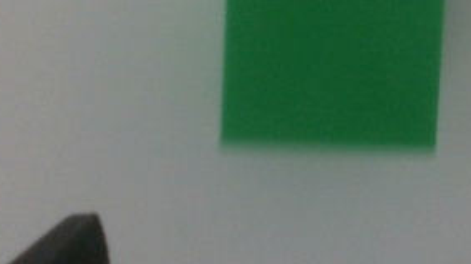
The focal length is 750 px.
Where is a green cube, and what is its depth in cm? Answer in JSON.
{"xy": [334, 35], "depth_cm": 16.0}
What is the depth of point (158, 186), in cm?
21.1
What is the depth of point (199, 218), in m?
0.213
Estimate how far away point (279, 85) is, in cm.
15.9
